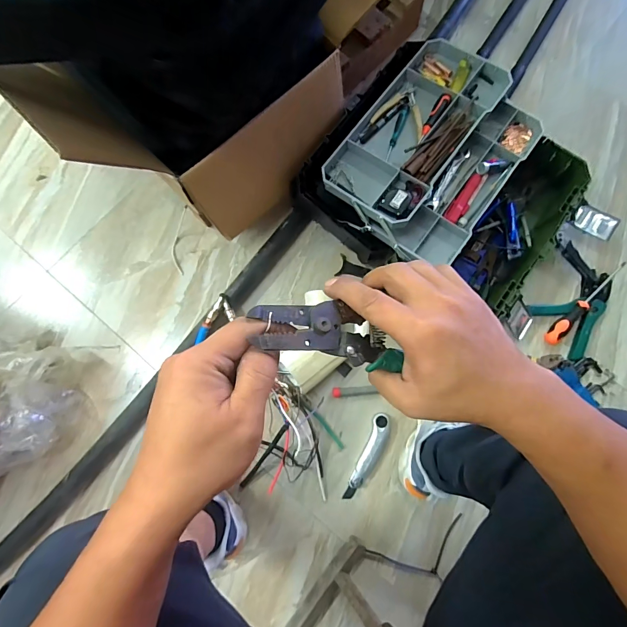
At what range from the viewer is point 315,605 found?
0.676m

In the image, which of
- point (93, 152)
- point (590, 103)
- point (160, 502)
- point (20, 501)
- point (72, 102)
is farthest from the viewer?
point (590, 103)

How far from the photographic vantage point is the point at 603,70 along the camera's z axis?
974 mm

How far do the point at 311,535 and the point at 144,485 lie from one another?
2.031 ft

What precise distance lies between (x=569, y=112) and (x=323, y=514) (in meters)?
1.114

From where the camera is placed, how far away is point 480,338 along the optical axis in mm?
232

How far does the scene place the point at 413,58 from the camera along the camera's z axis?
0.719 m

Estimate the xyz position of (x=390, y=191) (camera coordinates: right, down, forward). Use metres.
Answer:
(0.137, -0.219, 0.653)

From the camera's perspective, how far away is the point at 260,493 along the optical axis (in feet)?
2.350

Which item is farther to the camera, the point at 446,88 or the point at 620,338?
the point at 620,338

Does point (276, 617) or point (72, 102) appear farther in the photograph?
point (276, 617)

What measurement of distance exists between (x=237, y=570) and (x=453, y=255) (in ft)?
2.376

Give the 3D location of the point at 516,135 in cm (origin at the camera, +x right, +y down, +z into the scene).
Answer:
(41.9, -36.7, 75.5)

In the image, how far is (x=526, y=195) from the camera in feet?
2.724

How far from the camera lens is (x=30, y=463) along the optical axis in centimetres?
72.2

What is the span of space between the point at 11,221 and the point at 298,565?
0.971 metres

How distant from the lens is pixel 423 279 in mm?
246

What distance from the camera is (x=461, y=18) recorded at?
0.962m

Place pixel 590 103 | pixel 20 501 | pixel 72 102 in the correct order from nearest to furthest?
pixel 72 102, pixel 20 501, pixel 590 103

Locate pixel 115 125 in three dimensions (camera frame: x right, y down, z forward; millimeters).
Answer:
(-305, -291, 564)

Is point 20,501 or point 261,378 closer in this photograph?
point 261,378

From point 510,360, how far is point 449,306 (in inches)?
2.10

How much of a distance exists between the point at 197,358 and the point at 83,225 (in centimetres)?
81.3
